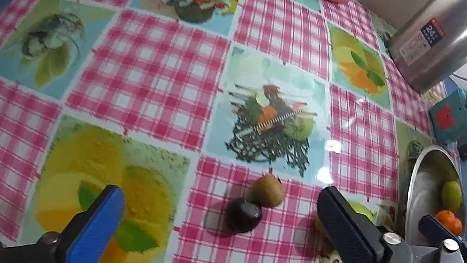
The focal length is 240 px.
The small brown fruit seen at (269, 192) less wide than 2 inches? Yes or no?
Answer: yes
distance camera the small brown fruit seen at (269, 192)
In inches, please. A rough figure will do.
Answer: 7 inches
